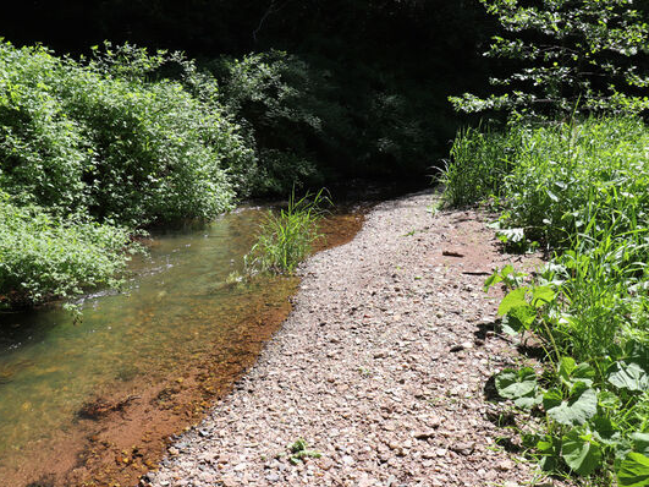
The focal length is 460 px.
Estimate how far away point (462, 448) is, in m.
2.43
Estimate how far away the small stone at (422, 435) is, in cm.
257.0
